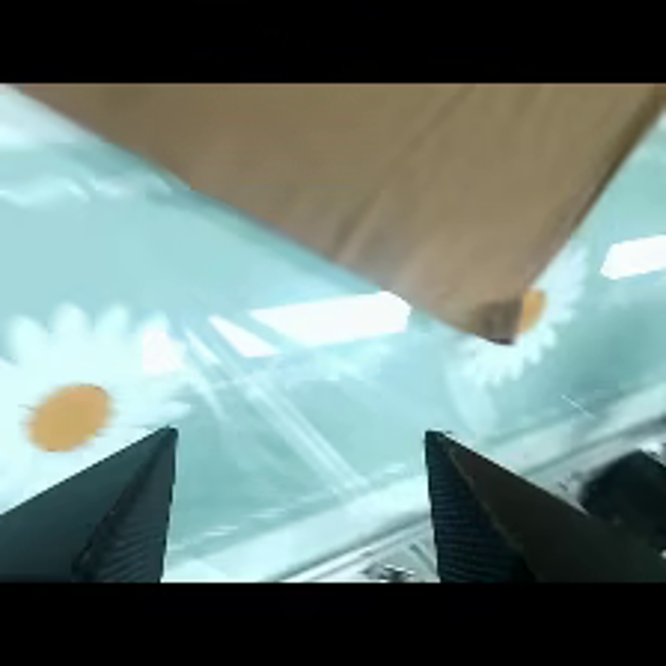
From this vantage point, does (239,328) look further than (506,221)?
No

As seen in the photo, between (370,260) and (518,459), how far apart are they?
306 millimetres

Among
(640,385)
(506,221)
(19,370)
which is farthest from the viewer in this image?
(640,385)

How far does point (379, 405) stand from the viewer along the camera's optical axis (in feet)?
1.51

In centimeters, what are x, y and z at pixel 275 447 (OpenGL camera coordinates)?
(-2.1, -6.0, -42.0)

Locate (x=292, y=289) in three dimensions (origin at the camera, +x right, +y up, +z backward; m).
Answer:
(-0.009, 0.028, -0.366)

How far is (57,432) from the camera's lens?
12.80 inches

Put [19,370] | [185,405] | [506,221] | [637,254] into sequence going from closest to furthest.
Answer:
[19,370]
[185,405]
[506,221]
[637,254]

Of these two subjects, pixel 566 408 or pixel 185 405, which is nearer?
pixel 185 405

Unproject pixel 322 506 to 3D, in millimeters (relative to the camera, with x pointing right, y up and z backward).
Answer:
(8, -109, -481)

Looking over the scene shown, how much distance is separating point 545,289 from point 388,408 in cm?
14.5

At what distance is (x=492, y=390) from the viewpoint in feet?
1.74

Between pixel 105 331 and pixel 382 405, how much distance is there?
0.673 feet

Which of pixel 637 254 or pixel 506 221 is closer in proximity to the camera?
pixel 506 221

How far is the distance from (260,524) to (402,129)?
0.25 m

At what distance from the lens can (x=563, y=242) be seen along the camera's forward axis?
1.591 ft

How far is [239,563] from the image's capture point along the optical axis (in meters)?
0.46

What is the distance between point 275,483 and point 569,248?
10.11 inches

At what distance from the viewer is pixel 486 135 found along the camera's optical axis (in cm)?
39.2

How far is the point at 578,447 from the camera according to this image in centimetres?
67.5

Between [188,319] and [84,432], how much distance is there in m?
0.07

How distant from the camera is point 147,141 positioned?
285 mm

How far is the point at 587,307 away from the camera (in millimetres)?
549
